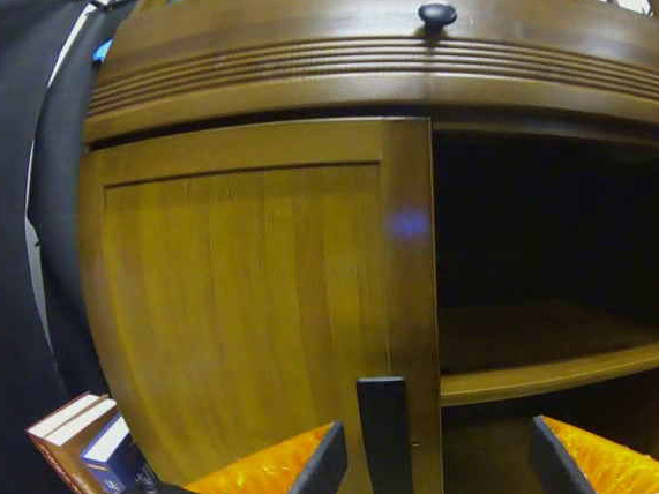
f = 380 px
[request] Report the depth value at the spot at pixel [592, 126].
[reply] 194mm
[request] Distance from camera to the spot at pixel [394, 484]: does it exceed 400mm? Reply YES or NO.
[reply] NO
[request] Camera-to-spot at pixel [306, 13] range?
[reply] 214mm
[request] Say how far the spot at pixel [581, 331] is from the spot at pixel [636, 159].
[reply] 208mm
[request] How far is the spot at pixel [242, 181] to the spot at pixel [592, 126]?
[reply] 240mm
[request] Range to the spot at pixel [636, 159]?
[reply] 247mm
